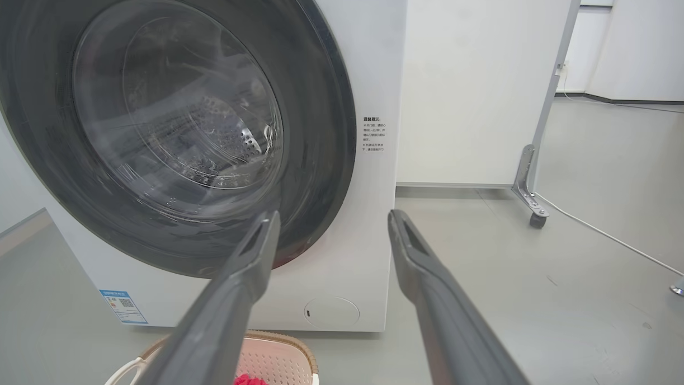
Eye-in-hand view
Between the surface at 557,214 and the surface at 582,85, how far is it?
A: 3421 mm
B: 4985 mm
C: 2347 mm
C
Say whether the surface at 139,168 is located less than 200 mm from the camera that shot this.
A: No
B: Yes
A
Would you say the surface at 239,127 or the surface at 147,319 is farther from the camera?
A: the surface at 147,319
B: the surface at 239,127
A
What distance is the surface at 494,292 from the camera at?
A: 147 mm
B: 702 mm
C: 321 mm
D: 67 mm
B
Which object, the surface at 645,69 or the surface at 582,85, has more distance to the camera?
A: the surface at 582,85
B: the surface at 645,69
A
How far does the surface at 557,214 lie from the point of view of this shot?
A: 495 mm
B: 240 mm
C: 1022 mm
C
